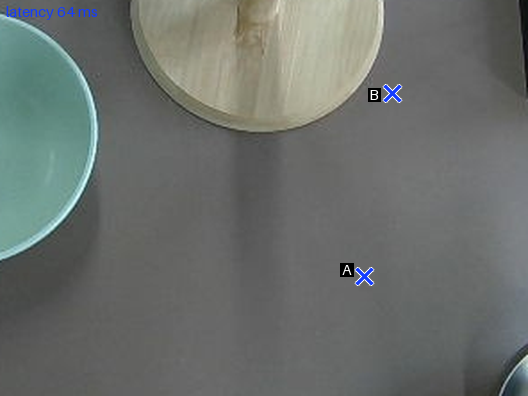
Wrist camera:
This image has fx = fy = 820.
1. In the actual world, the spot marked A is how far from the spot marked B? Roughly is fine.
11 centimetres.
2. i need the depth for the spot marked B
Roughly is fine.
50 centimetres.
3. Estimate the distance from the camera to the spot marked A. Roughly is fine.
47 centimetres.
